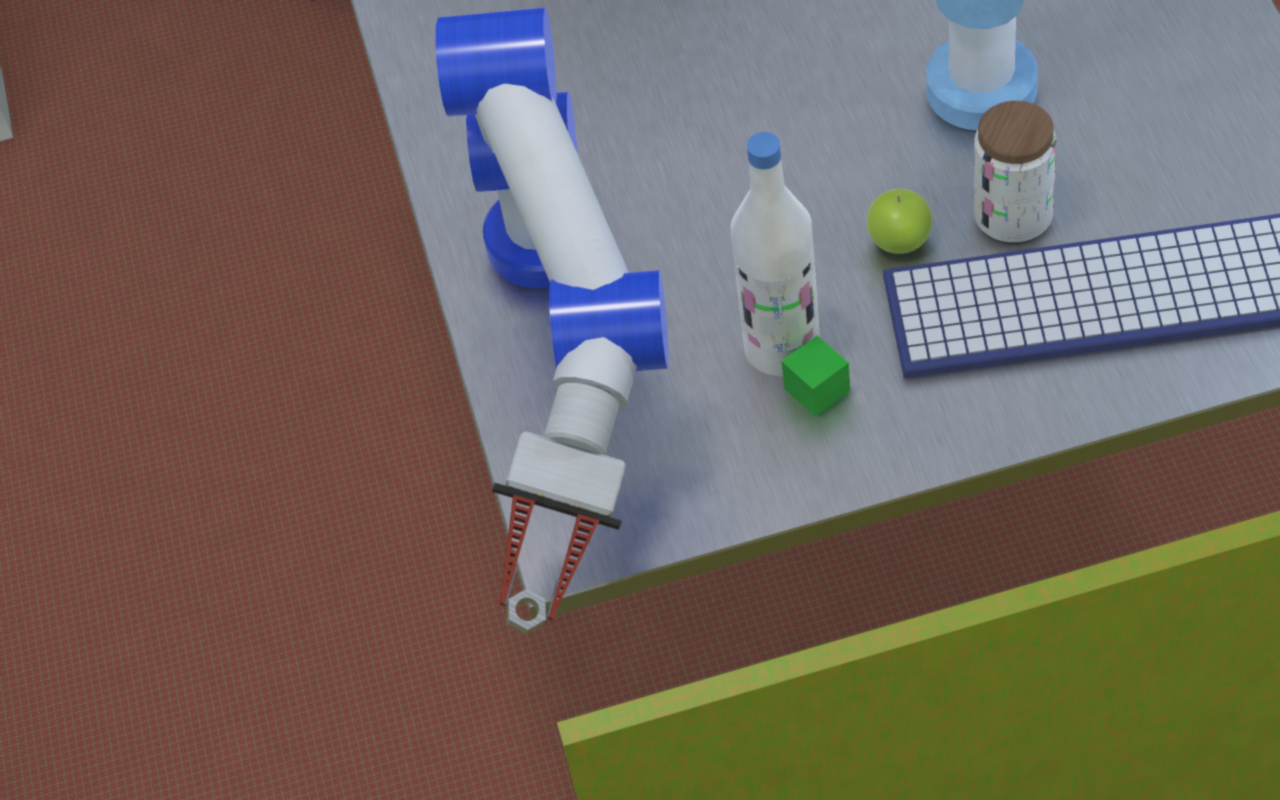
what depth is the bottle at 773,262 at
Spell it out.

Two hundred thirty-seven centimetres.

Give me the depth of the nut at 531,599. Spell it out.

Two hundred twenty-two centimetres.

From where this photo was taken, how far away is the jar at 1014,171? Spell it out.

Two hundred forty-eight centimetres.

what is distance of pixel 129,707 to the camera
Spell it out.

Three hundred twenty-one centimetres.

What's the z-distance of pixel 454,146 from the camera? Spell it out.

Two hundred seventy-three centimetres.

how far away is the keyboard at 1086,296 from pixel 1053,286
Spell it out.

Three centimetres.

